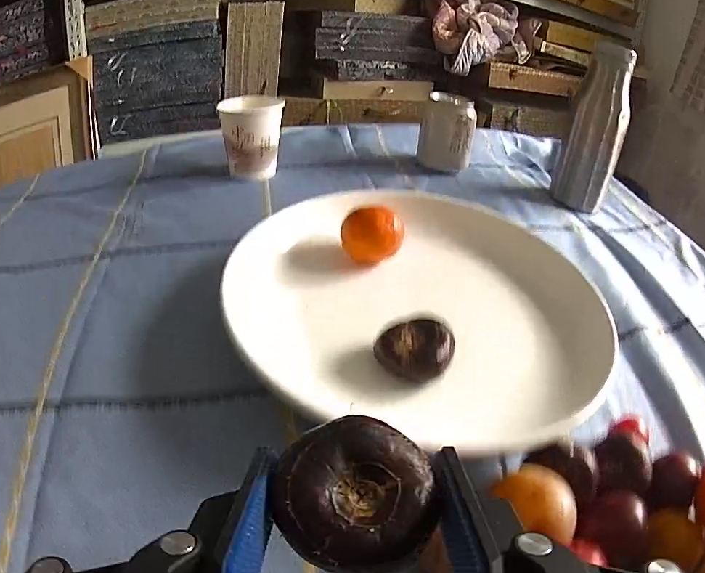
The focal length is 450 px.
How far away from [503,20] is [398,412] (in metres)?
1.401

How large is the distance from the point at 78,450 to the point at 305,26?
136.3 cm

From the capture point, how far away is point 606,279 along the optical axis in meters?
0.363

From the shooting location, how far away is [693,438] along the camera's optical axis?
22.1 centimetres

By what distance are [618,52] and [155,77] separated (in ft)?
3.862

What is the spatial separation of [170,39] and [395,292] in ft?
3.839

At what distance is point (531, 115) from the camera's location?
1346 millimetres

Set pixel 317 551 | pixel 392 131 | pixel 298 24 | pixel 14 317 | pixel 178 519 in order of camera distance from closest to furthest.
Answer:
pixel 317 551
pixel 178 519
pixel 14 317
pixel 392 131
pixel 298 24

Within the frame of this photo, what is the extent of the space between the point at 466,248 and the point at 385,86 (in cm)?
109.3

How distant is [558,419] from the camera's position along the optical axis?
212 mm

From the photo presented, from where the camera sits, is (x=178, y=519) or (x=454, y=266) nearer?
(x=178, y=519)

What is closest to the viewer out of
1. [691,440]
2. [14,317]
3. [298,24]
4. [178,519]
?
[178,519]

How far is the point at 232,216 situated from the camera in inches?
16.02

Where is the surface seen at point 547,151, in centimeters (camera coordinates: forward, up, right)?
(62.5, 21.7, 29.7)

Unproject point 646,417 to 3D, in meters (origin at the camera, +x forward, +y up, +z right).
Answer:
(0.243, -0.081, 0.198)

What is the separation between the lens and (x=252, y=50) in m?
1.166

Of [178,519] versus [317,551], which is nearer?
[317,551]

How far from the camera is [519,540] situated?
7.1cm

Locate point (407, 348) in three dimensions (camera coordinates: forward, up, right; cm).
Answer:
(23.9, -3.3, 3.0)

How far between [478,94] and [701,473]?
1374 mm

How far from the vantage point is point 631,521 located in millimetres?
151

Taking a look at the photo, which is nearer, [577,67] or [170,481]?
[170,481]

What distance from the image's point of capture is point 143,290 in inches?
12.24
